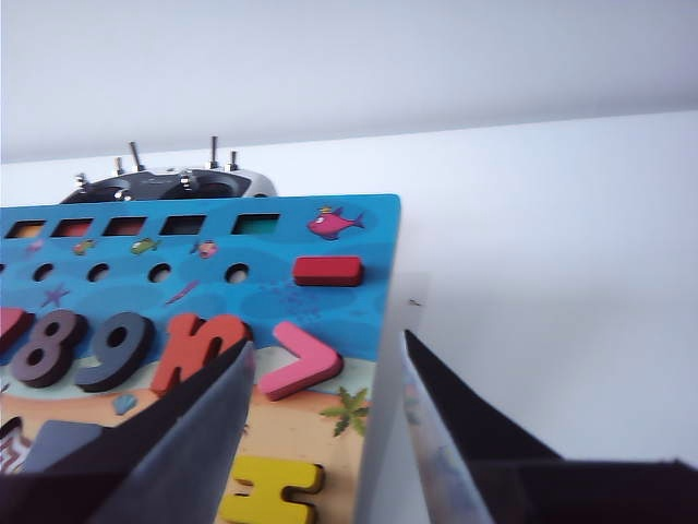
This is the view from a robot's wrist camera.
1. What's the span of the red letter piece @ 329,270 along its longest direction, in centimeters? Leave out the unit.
3.3
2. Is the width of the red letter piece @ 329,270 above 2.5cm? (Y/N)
N
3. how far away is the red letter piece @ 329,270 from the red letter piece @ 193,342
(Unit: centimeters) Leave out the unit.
6.8
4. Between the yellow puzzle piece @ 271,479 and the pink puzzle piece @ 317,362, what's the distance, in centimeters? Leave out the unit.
4.6
